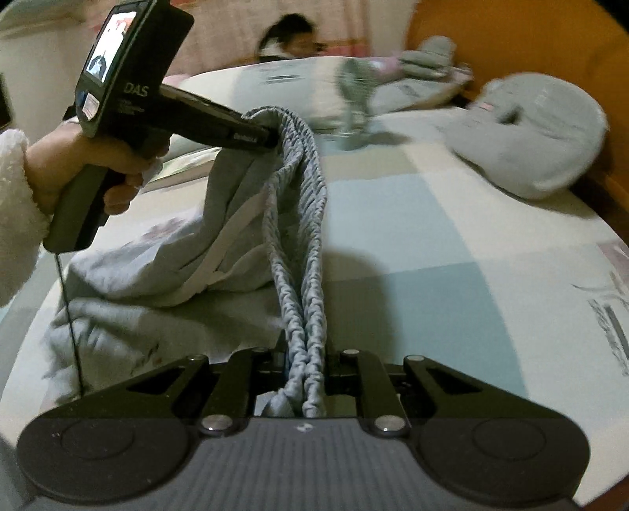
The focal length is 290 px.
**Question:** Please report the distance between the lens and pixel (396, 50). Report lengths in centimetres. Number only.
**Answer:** 184.6

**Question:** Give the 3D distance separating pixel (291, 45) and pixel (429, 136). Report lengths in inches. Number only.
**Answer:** 37.0

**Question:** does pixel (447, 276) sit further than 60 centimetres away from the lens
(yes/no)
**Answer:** No

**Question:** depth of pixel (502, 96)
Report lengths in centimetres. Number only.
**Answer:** 43.5

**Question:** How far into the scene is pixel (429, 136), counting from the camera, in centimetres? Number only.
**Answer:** 60.4

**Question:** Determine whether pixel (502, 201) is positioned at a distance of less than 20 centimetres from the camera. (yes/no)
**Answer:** No

